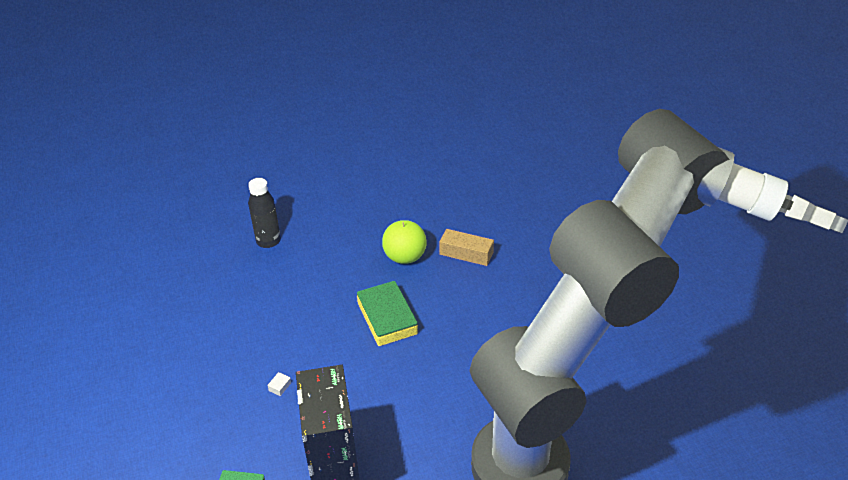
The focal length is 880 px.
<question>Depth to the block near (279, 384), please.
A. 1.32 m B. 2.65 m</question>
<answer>A. 1.32 m</answer>
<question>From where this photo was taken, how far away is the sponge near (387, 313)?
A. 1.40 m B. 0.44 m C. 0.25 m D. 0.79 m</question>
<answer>A. 1.40 m</answer>
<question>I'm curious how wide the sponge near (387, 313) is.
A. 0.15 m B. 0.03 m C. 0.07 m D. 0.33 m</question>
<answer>C. 0.07 m</answer>
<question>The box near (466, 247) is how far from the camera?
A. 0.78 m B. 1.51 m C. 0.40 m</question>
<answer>B. 1.51 m</answer>
